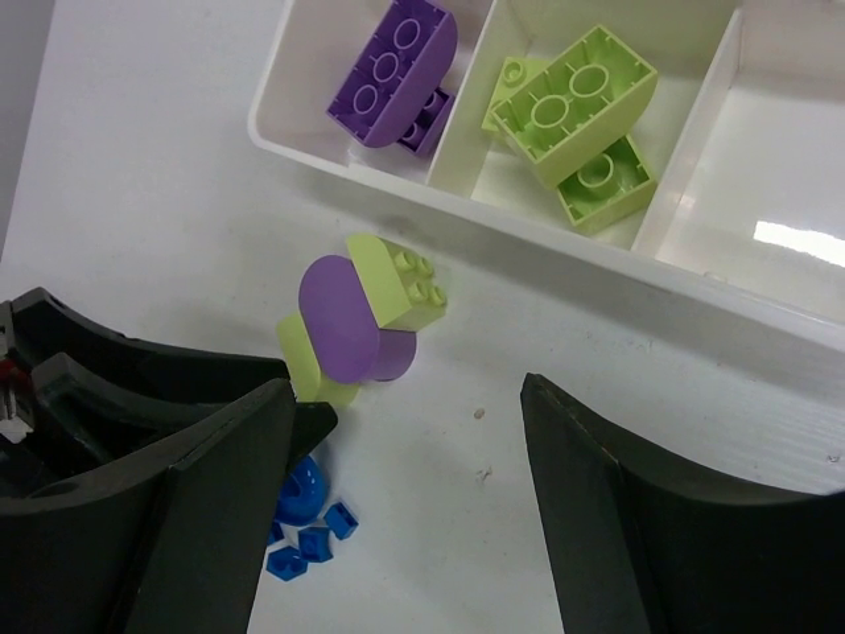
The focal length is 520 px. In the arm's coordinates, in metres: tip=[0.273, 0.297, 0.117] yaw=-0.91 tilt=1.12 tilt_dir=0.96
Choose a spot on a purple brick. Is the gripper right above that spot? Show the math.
Purple brick: pixel (394, 64)
Going straight down, the gripper lands at: (523, 392)
Gap right in the picture ~ -0.036 m
Gap up in the picture ~ 0.142 m
Picture right, in the arm's axes = (cos(yaw), sin(yaw)) = (cos(-0.91), sin(-0.91)) = (0.614, -0.790)
Picture up, in the arm's axes = (-sin(yaw), cos(yaw)) = (0.790, 0.614)
Move = gap right * picture right + gap up * picture up = -0.036 * (0.614, -0.790) + 0.142 * (0.790, 0.614) = (0.090, 0.116) m
New position = tip + move = (0.273, 0.297) + (0.090, 0.116) = (0.363, 0.413) m
Distance to move = sqrt(0.090**2 + 0.116**2) = 0.147 m
Lined up (within 0.02 m)? 0.147 >= 0.02, so no
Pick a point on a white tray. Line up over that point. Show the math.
White tray: pixel (528, 231)
Going straight down, the gripper lands at: (523, 392)
Gap right in the picture ~ 0.028 m
Gap up in the picture ~ 0.049 m
Picture right, in the arm's axes = (cos(yaw), sin(yaw)) = (cos(-0.91), sin(-0.91)) = (0.614, -0.790)
Picture up, in the arm's axes = (-sin(yaw), cos(yaw)) = (0.790, 0.614)
Move = gap right * picture right + gap up * picture up = 0.028 * (0.614, -0.790) + 0.049 * (0.790, 0.614) = (0.056, 0.008) m
New position = tip + move = (0.273, 0.297) + (0.056, 0.008) = (0.329, 0.305) m
Distance to move = sqrt(0.056**2 + 0.008**2) = 0.057 m
Lined up before the move (within 0.02 m)? 0.057 >= 0.02, so no
